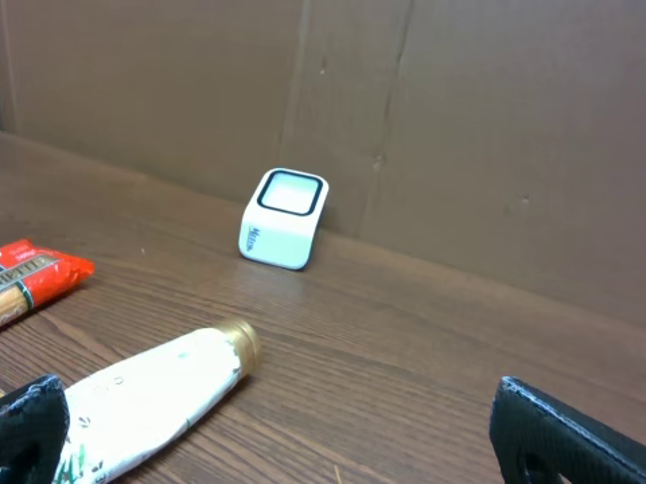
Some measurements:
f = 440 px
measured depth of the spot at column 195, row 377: 29.1 cm
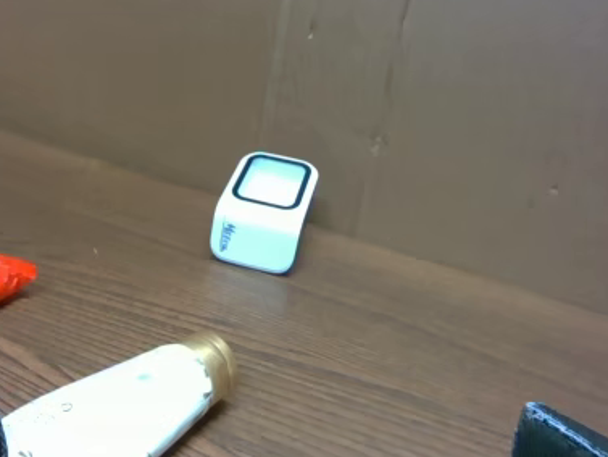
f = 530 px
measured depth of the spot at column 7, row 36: 77.1 cm
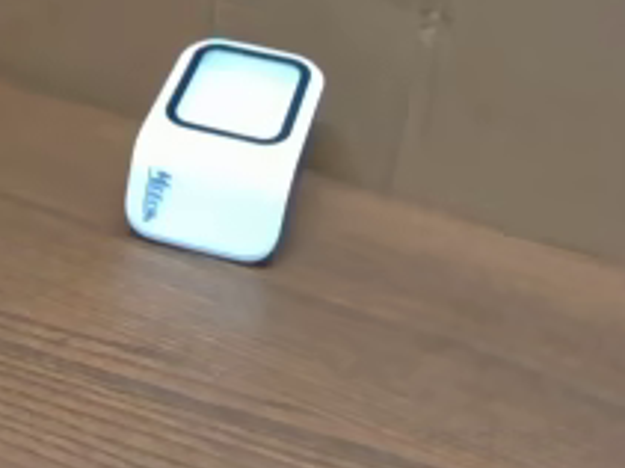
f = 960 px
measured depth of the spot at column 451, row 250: 59.8 cm
